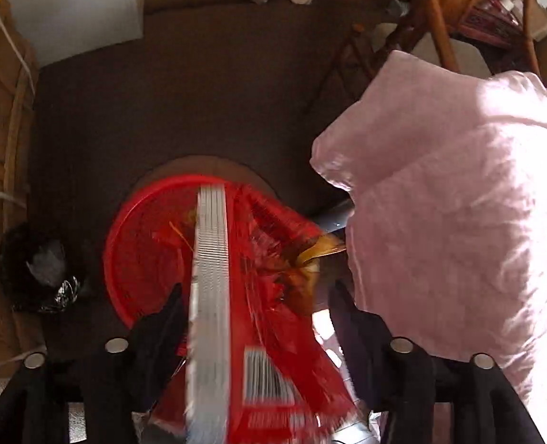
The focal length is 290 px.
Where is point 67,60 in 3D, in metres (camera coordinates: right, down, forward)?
(-0.862, -0.682, 0.874)

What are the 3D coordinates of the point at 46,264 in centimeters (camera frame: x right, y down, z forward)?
(-63.4, 12.6, 64.1)

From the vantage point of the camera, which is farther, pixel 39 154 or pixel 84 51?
pixel 84 51

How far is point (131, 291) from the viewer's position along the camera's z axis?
0.325m

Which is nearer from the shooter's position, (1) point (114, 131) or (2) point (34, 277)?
(2) point (34, 277)

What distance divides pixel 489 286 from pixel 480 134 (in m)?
0.133

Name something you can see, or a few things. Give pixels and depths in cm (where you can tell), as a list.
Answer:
- red bin (145,251): 38.6 cm
- red snack bag (259,338)

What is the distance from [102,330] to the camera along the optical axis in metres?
0.752

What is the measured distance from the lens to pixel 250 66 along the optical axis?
1070mm

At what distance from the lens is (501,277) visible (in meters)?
0.195

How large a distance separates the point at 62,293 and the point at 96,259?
0.219 meters

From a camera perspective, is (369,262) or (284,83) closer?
(369,262)

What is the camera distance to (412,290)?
297 millimetres

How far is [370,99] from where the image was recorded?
0.321m

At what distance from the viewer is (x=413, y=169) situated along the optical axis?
257 millimetres

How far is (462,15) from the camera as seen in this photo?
57.5 centimetres

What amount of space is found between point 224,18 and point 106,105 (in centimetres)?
68.3

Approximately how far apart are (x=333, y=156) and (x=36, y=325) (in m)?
0.950
